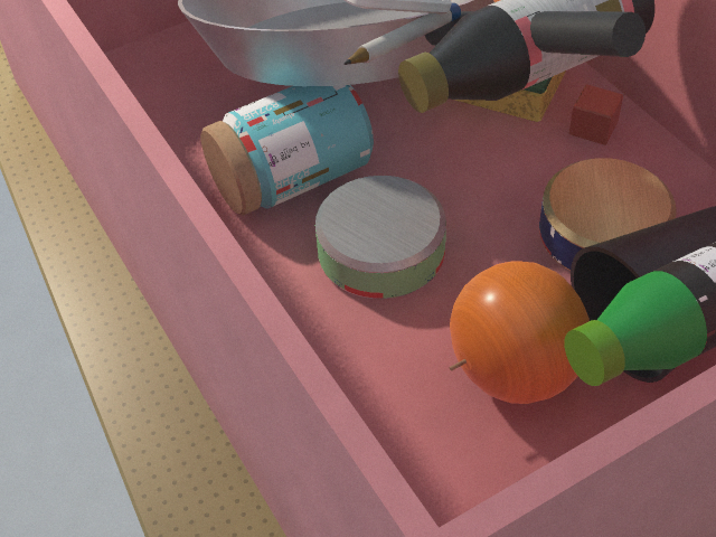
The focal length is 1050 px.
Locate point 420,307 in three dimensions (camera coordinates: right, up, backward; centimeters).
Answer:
(4.0, -2.5, -67.3)

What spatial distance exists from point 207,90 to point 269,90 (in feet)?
0.160

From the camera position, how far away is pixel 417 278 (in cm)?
66.7

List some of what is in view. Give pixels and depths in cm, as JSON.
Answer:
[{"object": "pen", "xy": [403, 36], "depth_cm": 58.9}, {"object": "pan", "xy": [326, 49], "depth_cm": 65.6}, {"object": "bottle", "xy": [506, 41], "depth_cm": 55.9}]

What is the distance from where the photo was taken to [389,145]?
76.9cm

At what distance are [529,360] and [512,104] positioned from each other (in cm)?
26.9

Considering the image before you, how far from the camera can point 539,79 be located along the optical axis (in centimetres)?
58.5

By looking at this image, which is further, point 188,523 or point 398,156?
point 398,156

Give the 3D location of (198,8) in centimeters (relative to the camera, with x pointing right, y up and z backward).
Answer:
(-11.7, 19.0, -76.2)

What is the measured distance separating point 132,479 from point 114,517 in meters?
1.011

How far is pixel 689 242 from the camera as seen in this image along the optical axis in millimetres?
593

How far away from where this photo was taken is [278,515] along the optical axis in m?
0.573

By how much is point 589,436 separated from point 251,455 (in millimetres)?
195

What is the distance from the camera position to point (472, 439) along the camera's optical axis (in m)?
0.610

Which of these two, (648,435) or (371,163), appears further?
(371,163)

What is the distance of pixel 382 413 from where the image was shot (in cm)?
62.3

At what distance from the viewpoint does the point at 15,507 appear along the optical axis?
1.574 meters
